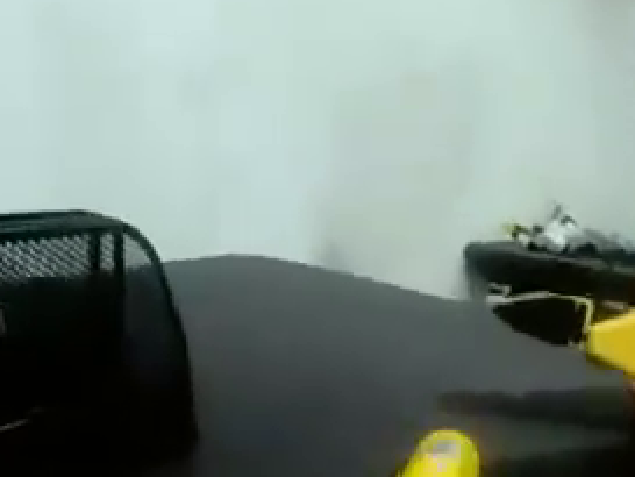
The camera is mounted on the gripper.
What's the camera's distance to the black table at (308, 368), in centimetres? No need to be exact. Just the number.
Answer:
33
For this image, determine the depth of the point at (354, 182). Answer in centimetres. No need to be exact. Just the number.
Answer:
90
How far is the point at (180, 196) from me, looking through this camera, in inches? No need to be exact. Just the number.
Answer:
26
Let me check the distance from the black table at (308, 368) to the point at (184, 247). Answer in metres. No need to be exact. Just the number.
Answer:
0.41
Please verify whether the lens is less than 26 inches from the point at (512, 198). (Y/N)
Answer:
N
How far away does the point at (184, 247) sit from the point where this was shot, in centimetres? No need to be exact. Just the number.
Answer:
69
